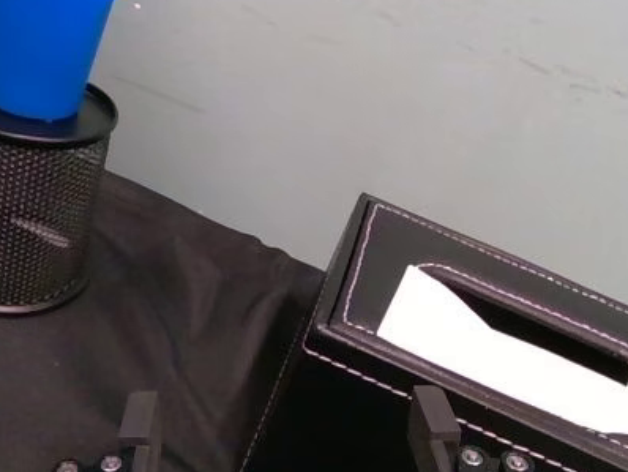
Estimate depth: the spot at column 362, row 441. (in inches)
~8.8 inches
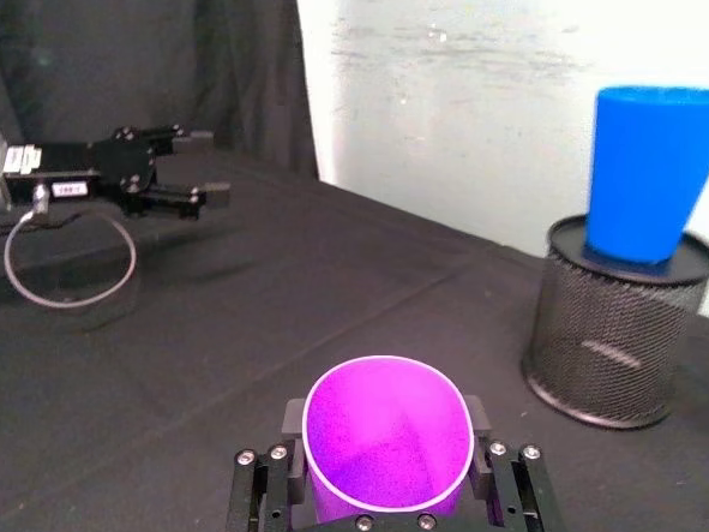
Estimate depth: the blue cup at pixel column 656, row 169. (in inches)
~8.6 inches
